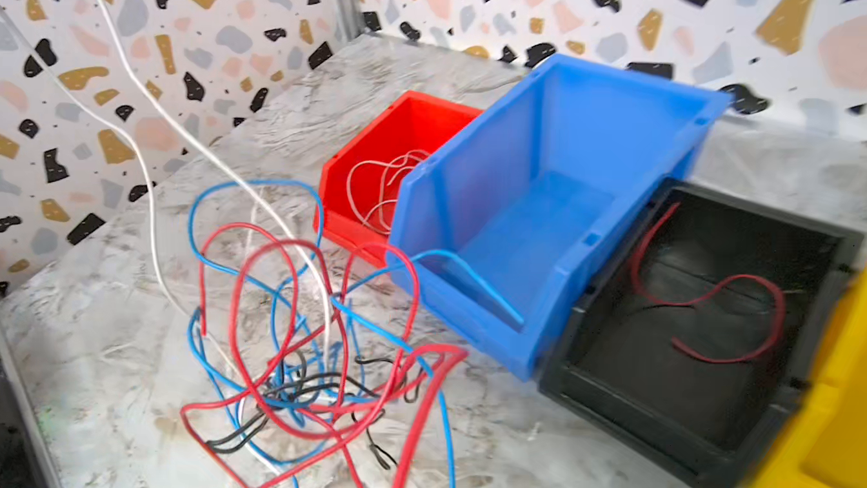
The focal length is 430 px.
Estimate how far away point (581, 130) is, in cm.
42.3
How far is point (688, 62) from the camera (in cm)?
49.6
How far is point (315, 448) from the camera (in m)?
0.36
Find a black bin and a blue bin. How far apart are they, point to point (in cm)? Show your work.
Black bin: pixel (696, 413), depth ≈ 30.9 cm
Blue bin: pixel (528, 195), depth ≈ 46.5 cm
Offset across the image ≈ 19.4 cm
Depth offset = 46.5 - 30.9 = 15.6 cm
Straight-line distance = sqrt(offset across the image^2 + depth offset^2) = sqrt(19.4^2 + 15.6^2) = 24.9 cm
